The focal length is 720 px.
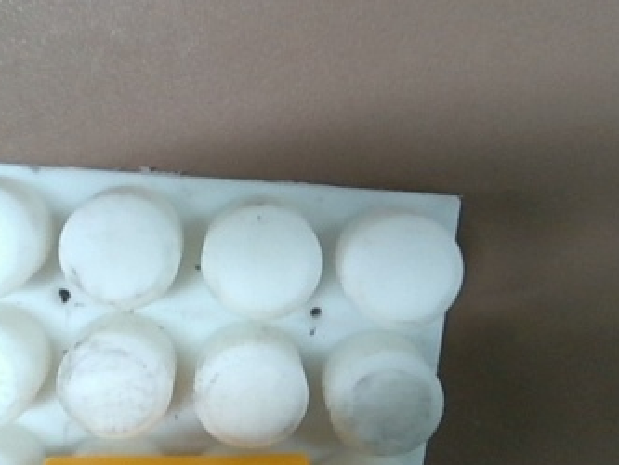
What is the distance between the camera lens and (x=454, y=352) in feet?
0.639

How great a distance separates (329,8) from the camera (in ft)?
0.574

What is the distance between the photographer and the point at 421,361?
0.174 m

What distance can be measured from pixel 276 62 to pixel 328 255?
0.158ft

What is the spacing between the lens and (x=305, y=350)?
0.181 meters

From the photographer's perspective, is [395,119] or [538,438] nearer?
[395,119]

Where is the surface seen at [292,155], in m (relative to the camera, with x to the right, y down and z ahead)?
(-0.005, -0.019, 0.180)

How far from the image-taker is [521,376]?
7.80 inches

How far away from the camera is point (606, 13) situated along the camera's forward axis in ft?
0.602

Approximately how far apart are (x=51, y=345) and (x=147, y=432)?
0.033m

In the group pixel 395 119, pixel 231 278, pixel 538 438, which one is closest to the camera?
pixel 231 278

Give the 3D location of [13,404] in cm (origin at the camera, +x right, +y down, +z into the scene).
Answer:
(-6.8, 4.0, 15.8)

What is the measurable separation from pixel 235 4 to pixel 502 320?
10.5cm

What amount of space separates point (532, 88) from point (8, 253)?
0.428 feet

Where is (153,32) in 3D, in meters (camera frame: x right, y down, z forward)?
(-0.038, -0.048, 0.171)

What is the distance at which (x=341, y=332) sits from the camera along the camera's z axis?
18.2cm

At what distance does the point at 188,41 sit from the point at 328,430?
0.102 metres

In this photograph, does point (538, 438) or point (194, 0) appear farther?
point (538, 438)

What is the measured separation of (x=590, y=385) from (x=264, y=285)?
3.83 inches

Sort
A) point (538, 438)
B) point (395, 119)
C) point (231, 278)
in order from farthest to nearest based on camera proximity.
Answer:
point (538, 438), point (395, 119), point (231, 278)

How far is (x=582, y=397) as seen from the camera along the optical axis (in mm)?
201

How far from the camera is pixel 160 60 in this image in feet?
0.564

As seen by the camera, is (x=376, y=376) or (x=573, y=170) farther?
(x=573, y=170)
